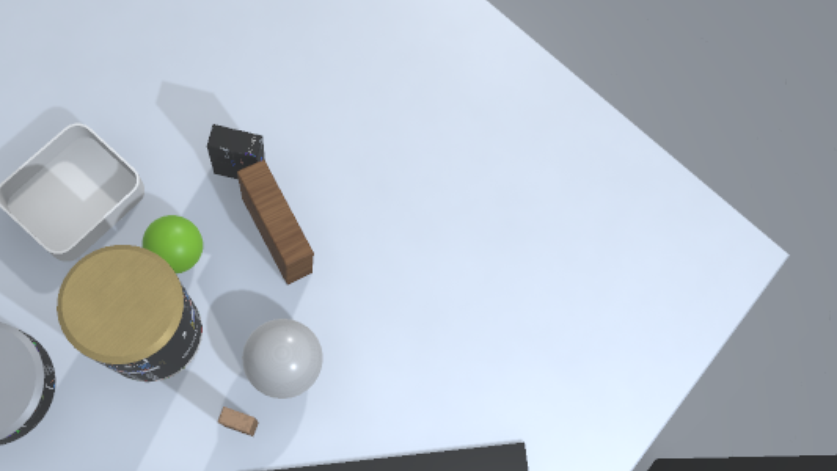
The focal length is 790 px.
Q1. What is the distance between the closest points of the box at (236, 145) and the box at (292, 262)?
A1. 0.005 m

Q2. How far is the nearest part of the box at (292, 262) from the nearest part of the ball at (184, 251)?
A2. 0.041 m

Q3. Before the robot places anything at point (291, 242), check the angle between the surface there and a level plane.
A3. 0 degrees

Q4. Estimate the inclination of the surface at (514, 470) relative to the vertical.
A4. 90 degrees

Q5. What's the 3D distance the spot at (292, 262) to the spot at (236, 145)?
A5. 0.096 m

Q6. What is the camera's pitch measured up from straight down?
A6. 19 degrees

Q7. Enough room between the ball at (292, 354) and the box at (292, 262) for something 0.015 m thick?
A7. yes

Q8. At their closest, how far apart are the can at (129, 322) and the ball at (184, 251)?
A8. 0.005 m

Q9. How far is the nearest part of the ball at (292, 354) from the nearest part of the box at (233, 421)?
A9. 0.019 m

